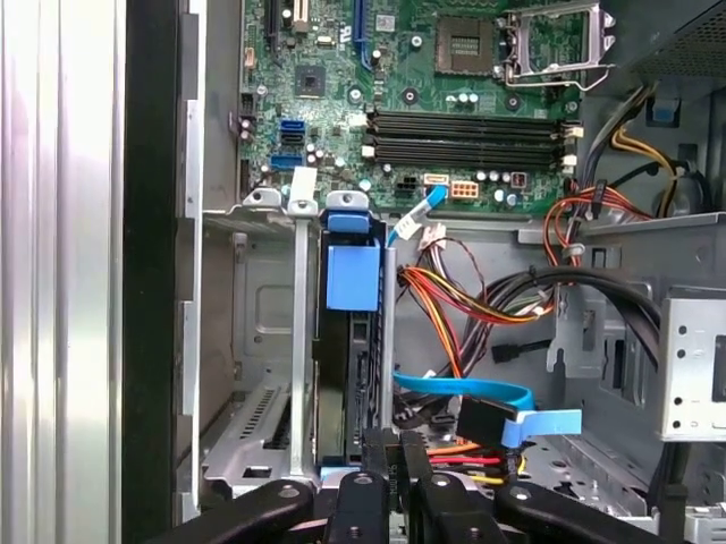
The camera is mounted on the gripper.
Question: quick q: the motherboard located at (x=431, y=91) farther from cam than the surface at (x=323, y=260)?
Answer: Yes.

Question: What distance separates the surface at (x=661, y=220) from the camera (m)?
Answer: The distance from the camera to the surface at (x=661, y=220) is 0.230 m.

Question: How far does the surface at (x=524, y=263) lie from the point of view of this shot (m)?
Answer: The distance between the lens and the surface at (x=524, y=263) is 0.342 m.

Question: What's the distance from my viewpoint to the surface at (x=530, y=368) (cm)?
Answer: The camera sees the surface at (x=530, y=368) at a depth of 34.8 cm.

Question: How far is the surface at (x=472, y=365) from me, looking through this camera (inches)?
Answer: The z-distance from the camera to the surface at (x=472, y=365) is 10.8 in.

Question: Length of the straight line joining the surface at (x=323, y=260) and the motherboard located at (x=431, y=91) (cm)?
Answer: Between the surface at (x=323, y=260) and the motherboard located at (x=431, y=91), the distance is 19.8 cm.

